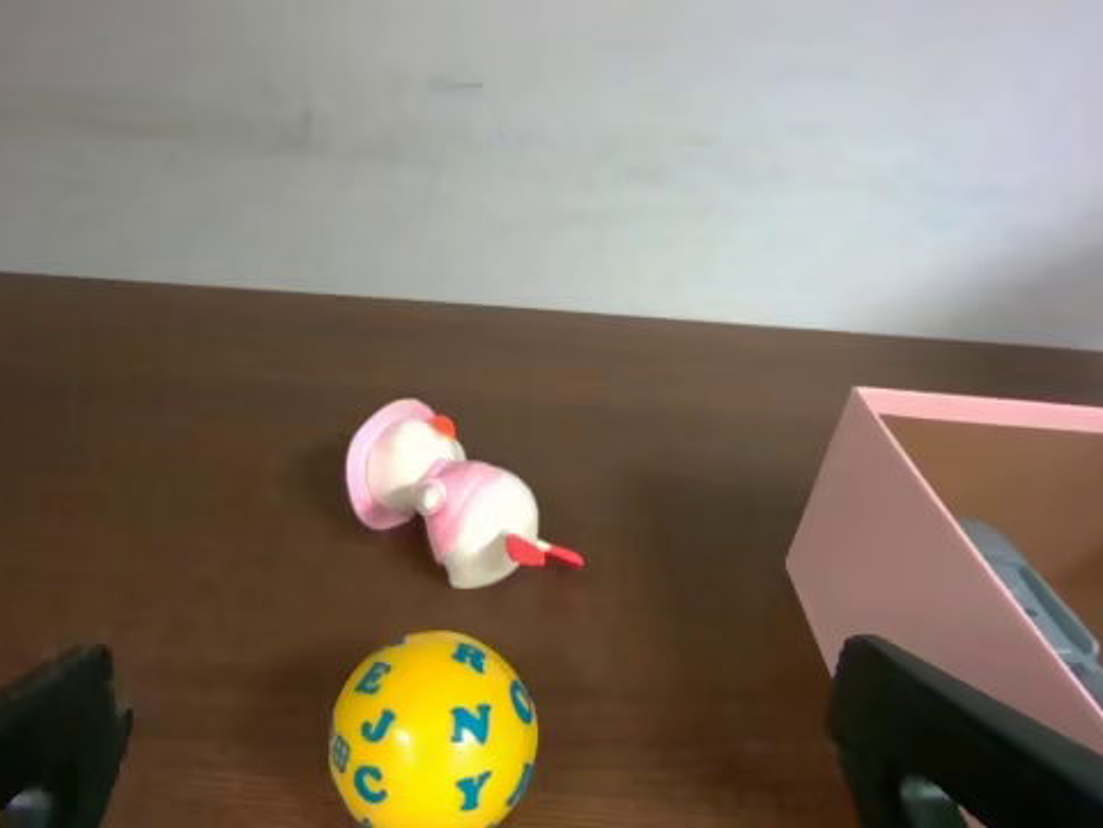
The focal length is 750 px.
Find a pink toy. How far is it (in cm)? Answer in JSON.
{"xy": [414, 474], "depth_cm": 35.0}
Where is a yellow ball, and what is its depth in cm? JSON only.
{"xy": [433, 727], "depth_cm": 22.3}
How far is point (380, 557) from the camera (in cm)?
35.6
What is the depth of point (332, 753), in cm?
23.6
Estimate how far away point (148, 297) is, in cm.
58.6
